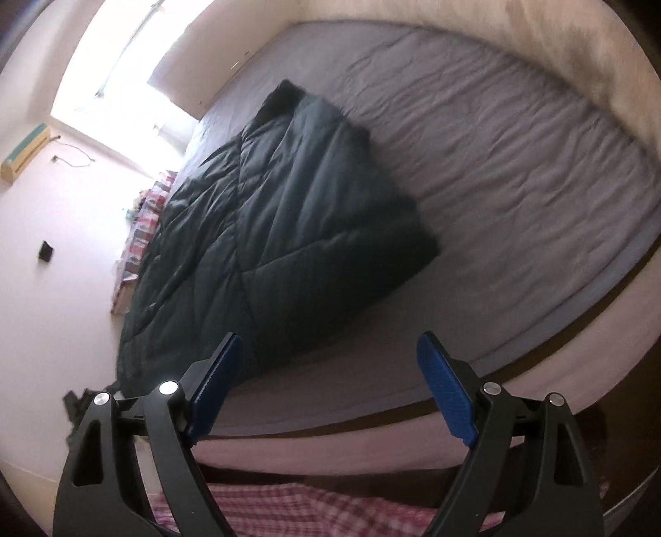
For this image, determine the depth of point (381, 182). 15.3 centimeters
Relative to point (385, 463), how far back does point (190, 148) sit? 87.3 centimeters
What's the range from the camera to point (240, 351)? 10.5 centimeters
